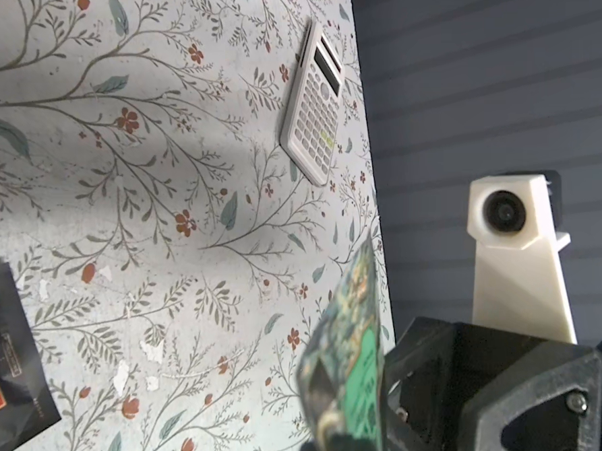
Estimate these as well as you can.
Query: Compute the depth of pixel (323, 184) in camera coordinates. Tell me briefly.
Result: It's roughly 482 millimetres from the lens.
Query: Compute the depth of pixel (50, 91) in camera coordinates. Tell me briefly.
Result: It's roughly 255 millimetres from the lens.
Query: Compute the depth of pixel (61, 184) in camera coordinates. Tell me briefly.
Result: It's roughly 256 millimetres from the lens.
Query: Compute the depth of pixel (500, 123) in camera coordinates. Tell me briefly.
Result: It's roughly 606 millimetres from the lens.
Query: Compute the depth of pixel (600, 22) in camera coordinates. Tell me briefly.
Result: It's roughly 533 millimetres from the lens.
Query: Compute the depth of pixel (399, 133) in camera coordinates. Tell me briefly.
Result: It's roughly 681 millimetres from the lens.
